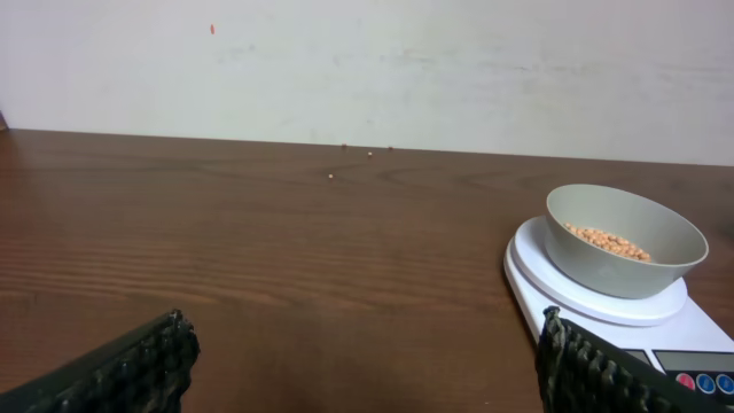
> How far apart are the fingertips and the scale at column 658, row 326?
Distance is 0.31 m.
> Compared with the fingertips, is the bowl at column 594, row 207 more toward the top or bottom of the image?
The bowl at column 594, row 207 is closer to the top edge than the fingertips.
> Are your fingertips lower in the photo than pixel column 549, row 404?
No.
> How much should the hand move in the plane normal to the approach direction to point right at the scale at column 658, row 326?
Move 0.23 m right and 0.14 m down.
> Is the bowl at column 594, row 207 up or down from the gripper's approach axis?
Move the gripper down.
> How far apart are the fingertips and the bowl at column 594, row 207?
Distance is 0.34 m.
